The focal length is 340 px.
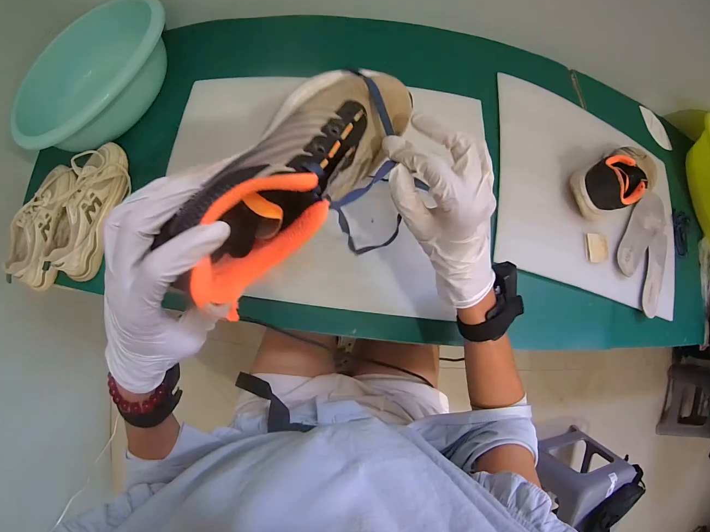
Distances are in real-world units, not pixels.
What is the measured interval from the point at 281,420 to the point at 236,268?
0.296m

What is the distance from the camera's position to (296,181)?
0.192 metres

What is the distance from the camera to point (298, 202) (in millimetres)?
227

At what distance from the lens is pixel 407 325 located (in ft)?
1.486

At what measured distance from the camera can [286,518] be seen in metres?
0.195

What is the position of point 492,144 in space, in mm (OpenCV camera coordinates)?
(233, -197, 499)

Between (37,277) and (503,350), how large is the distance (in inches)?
28.07

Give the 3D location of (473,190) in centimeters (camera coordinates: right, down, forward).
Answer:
(9.4, -5.8, 24.7)

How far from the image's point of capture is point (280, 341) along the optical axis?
57.3 cm

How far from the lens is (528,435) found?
0.967 ft

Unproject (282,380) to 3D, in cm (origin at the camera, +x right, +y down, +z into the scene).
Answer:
(-12.6, 20.7, 56.9)

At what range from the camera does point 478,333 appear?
32.3cm

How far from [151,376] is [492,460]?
0.337 m

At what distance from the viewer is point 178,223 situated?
0.183 meters

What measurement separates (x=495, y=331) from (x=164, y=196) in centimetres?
32.0

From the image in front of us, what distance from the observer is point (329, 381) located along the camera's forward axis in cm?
57.3
